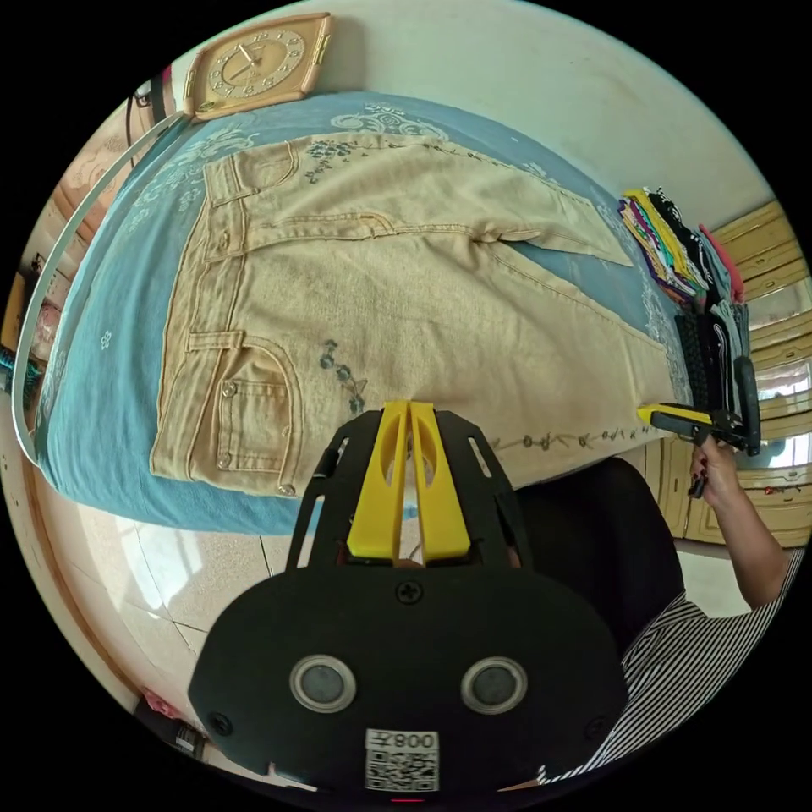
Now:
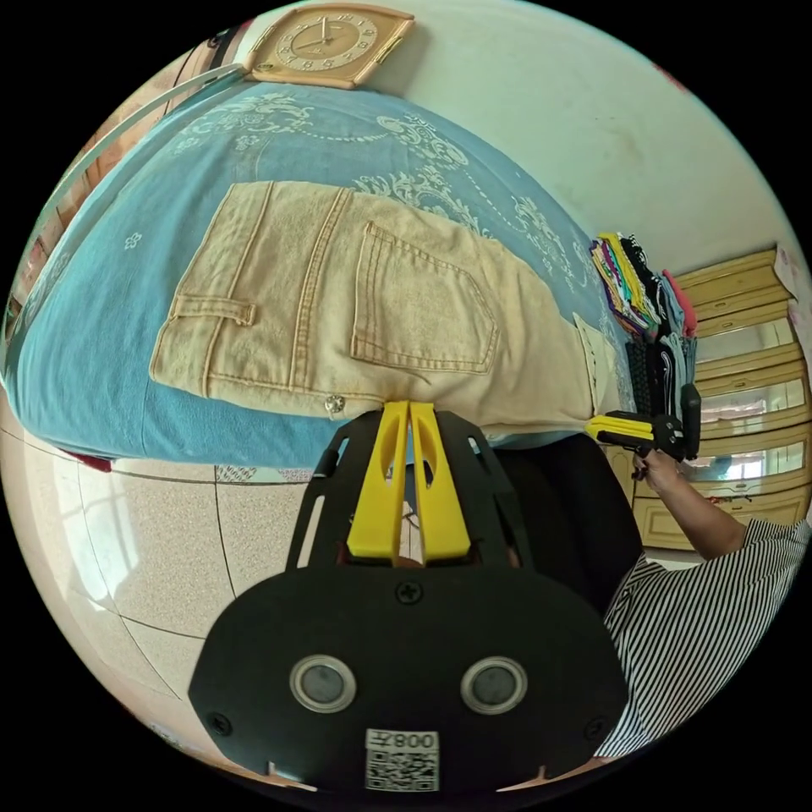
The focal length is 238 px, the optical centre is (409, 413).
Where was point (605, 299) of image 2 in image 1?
[645, 268]
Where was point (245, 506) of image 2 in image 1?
hidden
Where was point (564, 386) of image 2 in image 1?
[600, 397]
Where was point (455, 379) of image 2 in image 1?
hidden
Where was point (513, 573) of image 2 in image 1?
on the gripper
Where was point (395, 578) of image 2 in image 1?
on the gripper
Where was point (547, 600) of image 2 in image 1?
on the gripper
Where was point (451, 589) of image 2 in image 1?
on the gripper
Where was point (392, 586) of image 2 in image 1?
on the gripper
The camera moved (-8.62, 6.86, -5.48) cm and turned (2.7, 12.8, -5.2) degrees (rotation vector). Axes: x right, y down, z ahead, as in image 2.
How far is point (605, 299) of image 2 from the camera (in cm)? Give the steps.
In image 1: (645, 268)
Lens distortion: too large to triangulate
Estimated depth: about 78.9 cm
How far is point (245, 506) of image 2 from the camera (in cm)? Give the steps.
In image 1: hidden, so can't triangulate
Estimated depth: about 64.2 cm
